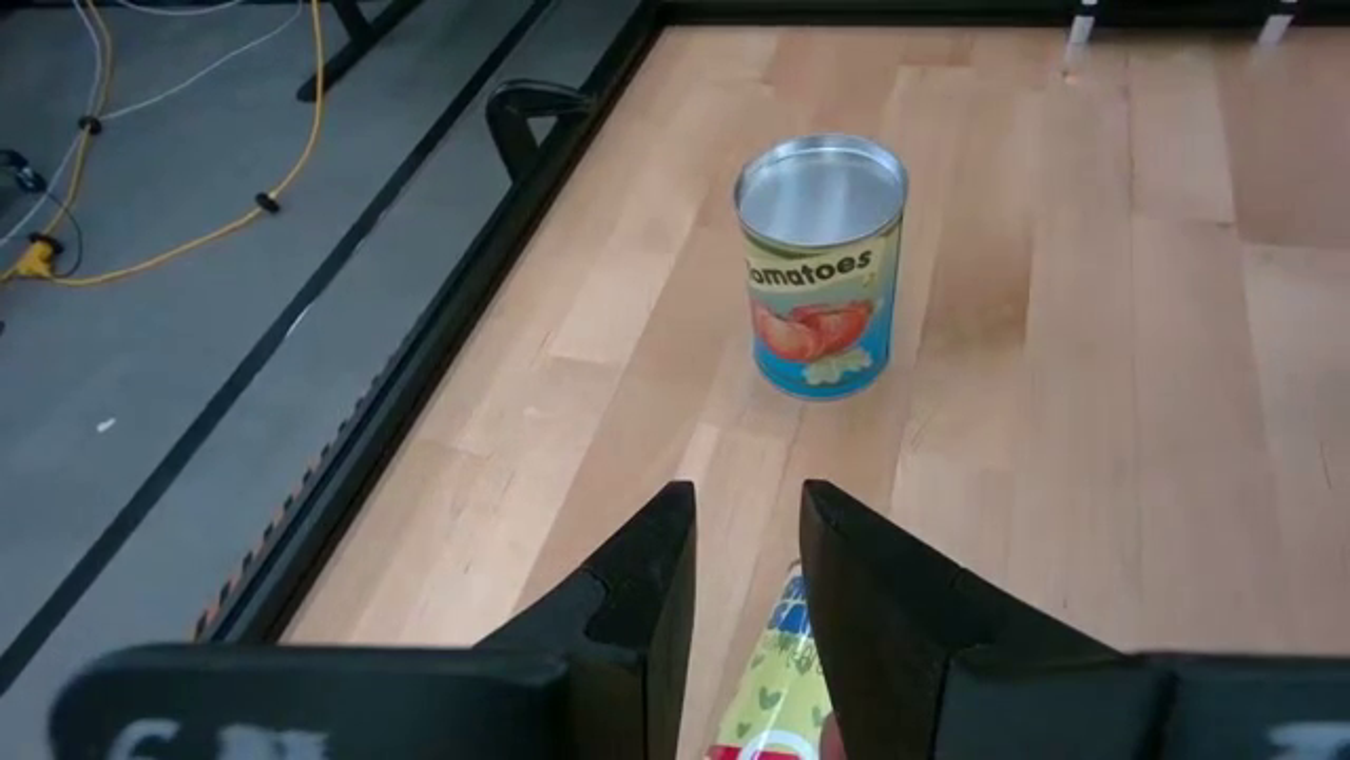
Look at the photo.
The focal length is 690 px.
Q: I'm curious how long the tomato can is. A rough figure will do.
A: 12 cm
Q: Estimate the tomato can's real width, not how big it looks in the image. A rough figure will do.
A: 6 cm
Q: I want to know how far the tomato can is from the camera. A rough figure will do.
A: 26 cm
